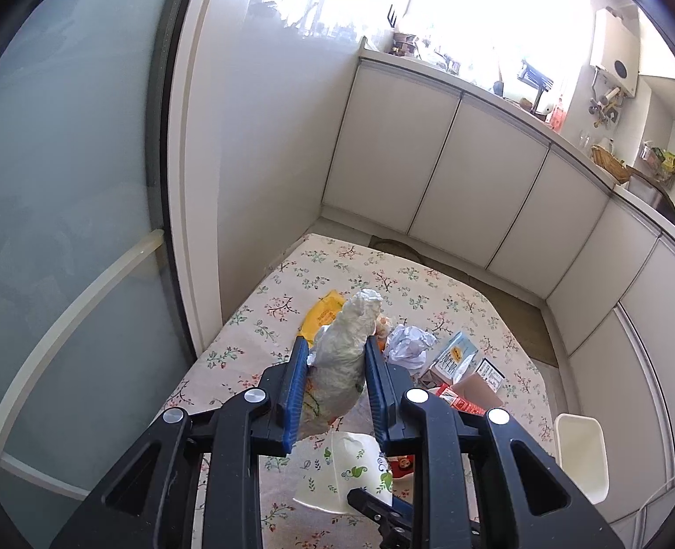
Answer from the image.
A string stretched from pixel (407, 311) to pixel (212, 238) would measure 0.344 m.
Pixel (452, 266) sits 1.147 m from the camera.
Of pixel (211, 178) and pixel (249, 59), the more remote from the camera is pixel (249, 59).
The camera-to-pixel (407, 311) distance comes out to 0.472 m.
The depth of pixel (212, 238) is 0.286 m.
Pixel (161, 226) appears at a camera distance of 0.207 m.
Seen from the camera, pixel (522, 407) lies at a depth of 0.357 m.
